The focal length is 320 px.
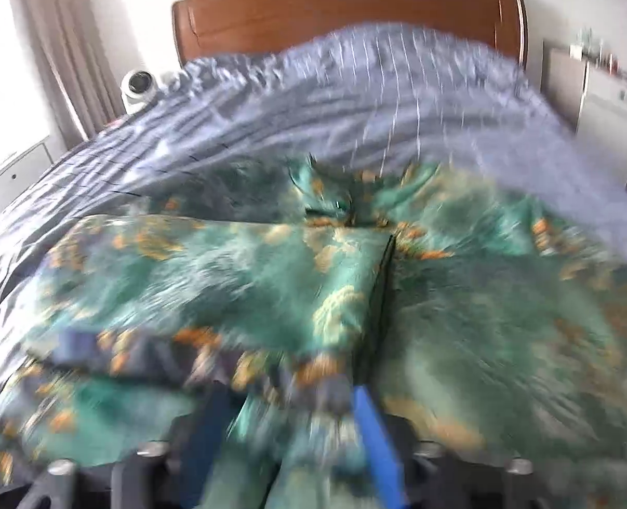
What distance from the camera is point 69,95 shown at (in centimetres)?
145.7

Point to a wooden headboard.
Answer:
[348, 10]

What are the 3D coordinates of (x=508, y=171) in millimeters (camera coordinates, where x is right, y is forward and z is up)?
(294, 410, 136)

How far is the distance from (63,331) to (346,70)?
3.864 ft

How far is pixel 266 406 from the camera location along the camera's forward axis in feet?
0.507

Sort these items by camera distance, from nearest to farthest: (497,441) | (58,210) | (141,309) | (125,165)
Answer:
(497,441) < (141,309) < (58,210) < (125,165)

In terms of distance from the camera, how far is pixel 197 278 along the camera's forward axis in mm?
224

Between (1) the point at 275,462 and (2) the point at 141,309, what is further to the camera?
(2) the point at 141,309

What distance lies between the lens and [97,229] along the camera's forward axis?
0.287 metres

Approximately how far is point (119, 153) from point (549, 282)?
0.856 m

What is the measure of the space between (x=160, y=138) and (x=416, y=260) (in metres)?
0.693

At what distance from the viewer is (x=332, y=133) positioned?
54.3cm

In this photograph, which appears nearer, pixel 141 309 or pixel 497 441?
pixel 497 441

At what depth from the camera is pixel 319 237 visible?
0.789 ft

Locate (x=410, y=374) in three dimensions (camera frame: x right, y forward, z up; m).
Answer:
(0.052, 0.156, -0.062)

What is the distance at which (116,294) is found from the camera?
219 mm

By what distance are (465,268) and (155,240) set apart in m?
0.261

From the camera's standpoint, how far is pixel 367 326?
0.570 feet
